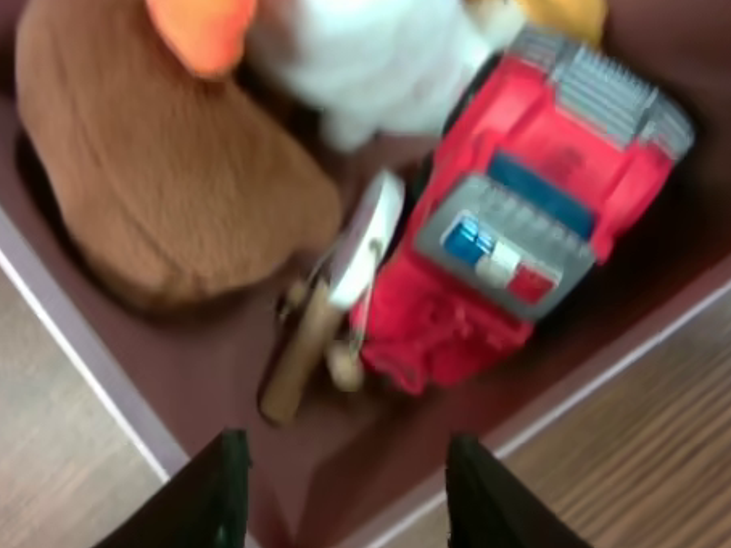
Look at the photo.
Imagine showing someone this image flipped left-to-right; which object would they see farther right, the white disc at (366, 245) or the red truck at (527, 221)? The white disc.
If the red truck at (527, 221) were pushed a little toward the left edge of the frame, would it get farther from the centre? No.
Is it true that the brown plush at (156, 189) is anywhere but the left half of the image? No.
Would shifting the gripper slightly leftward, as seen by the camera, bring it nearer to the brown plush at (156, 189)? Yes.
